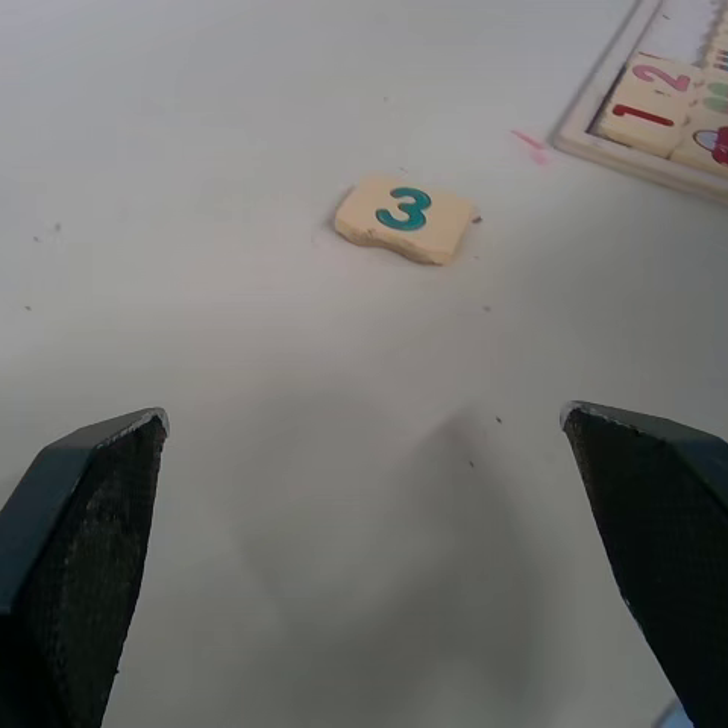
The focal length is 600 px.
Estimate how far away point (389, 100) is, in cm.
21.5
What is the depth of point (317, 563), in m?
0.11
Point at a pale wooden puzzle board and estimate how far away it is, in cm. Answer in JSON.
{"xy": [669, 29], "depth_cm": 27.2}
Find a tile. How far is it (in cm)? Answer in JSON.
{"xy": [390, 213], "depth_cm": 17.0}
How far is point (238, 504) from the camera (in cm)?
11.4
